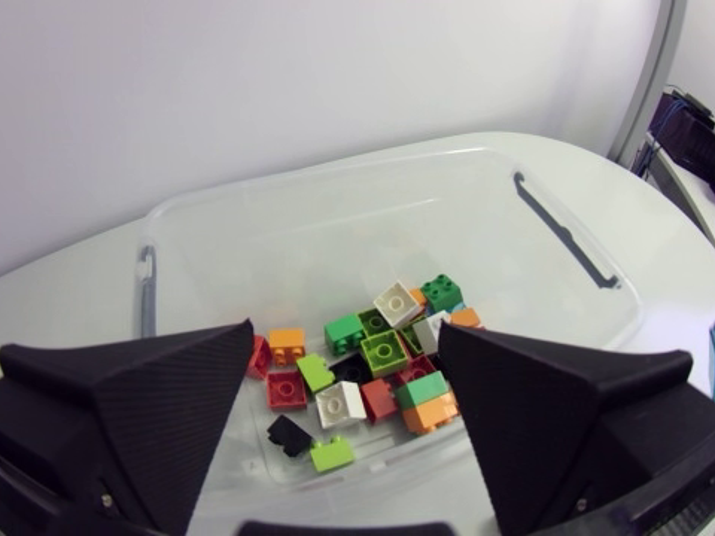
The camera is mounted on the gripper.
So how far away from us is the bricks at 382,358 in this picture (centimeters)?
around 27.4 cm
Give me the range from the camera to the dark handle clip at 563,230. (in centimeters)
around 21.6 cm
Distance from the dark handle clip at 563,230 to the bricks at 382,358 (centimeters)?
around 17.6 cm
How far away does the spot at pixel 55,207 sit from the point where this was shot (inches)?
around 13.4 in
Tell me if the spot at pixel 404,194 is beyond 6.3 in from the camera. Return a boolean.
true
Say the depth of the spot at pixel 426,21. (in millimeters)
around 425 mm
